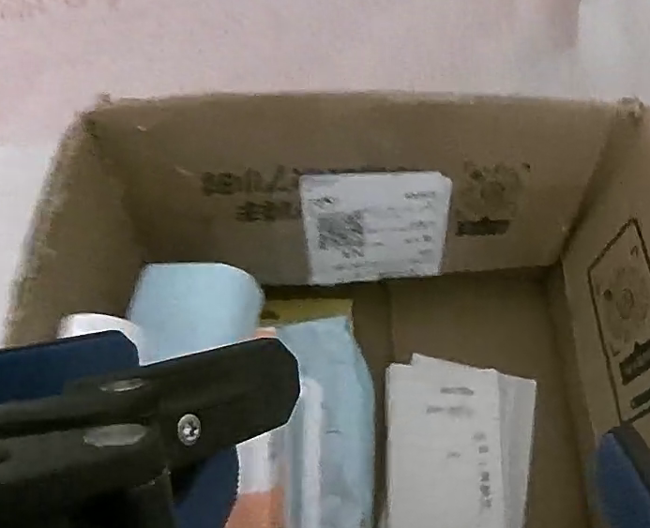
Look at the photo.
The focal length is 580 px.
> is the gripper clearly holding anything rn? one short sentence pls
No, nothing is clearly held in the gripper.
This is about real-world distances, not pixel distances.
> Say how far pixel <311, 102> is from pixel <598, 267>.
18.7 centimeters
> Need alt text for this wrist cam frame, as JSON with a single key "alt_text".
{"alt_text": "View into an open cardboard box with packaged items on the left and white printed papers on the right, with dark gripper parts at the edges"}
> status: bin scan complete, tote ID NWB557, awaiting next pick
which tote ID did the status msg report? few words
Tote NWB557
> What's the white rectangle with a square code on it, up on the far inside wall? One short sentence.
It's a white printed label with a QR-style code.
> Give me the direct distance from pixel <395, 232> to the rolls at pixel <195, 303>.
12.4 centimeters
